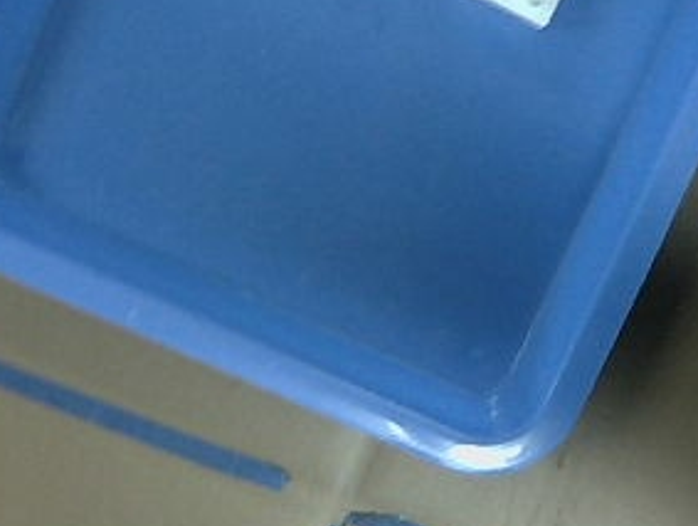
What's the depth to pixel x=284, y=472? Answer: The estimated depth of pixel x=284, y=472 from the camera is 18.7 inches.
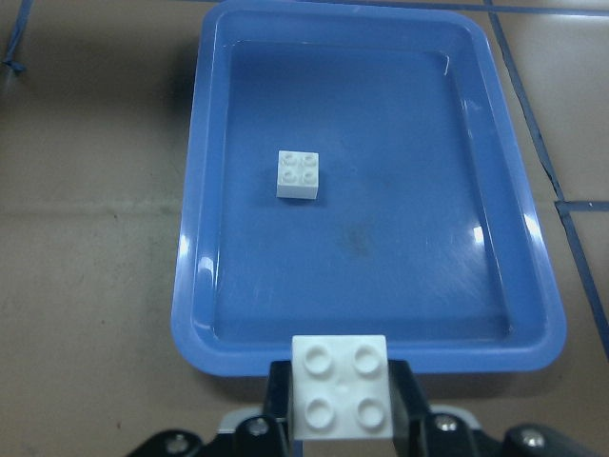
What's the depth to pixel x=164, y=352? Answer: The estimated depth of pixel x=164, y=352 from the camera is 11.7 inches.
